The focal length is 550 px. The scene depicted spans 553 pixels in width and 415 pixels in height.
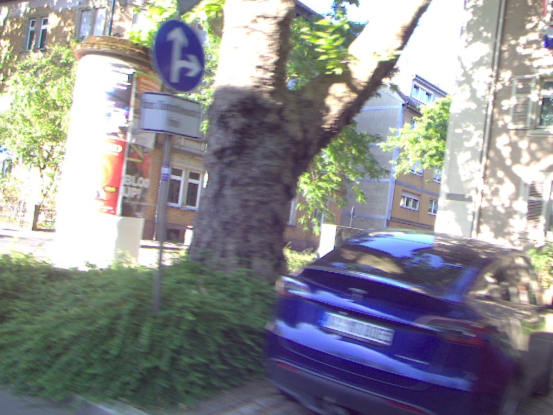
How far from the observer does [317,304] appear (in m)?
3.82

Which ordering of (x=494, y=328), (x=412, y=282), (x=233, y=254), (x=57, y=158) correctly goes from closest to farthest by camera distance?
(x=494, y=328), (x=412, y=282), (x=233, y=254), (x=57, y=158)

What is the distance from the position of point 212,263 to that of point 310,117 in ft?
6.97

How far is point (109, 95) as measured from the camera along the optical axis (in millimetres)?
9511

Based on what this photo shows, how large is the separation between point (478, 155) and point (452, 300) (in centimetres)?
1405

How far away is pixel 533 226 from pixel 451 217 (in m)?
2.38

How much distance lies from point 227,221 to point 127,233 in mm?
3907

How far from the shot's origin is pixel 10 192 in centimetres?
2804

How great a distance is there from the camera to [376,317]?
11.6ft

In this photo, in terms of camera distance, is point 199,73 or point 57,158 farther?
point 57,158

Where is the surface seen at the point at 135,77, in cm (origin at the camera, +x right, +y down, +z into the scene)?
(-237, -211, 967)

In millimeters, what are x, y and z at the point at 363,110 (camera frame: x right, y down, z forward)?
(1179, -1254, 7428)

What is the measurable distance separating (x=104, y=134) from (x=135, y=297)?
517 cm

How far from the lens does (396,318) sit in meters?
3.49

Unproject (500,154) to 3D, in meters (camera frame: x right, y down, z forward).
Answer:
(6.70, -1.52, 16.03)

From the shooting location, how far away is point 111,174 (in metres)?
9.48

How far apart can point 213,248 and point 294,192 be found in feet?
4.19

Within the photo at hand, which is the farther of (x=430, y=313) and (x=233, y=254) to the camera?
(x=233, y=254)

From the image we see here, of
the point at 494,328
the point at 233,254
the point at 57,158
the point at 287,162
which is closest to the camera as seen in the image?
the point at 494,328

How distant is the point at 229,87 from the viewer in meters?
6.45

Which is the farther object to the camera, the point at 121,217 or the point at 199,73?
the point at 121,217

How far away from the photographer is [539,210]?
15228 millimetres

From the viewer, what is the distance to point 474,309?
11.5ft
